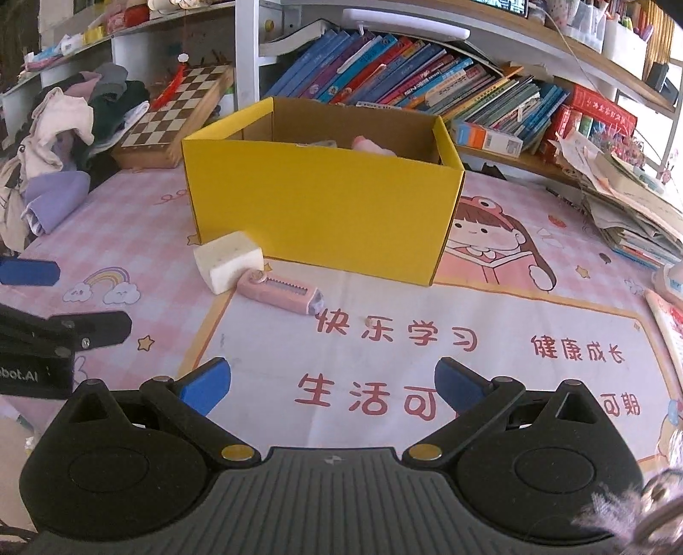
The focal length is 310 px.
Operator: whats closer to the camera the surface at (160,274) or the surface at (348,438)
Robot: The surface at (348,438)
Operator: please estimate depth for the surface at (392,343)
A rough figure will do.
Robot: 24 cm
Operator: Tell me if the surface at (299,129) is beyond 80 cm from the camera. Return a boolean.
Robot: False
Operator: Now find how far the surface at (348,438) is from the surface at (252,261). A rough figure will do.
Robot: 16 cm
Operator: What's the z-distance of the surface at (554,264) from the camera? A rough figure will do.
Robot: 33 cm
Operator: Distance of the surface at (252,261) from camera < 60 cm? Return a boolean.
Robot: True
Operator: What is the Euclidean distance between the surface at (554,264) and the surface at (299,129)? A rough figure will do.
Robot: 39 cm
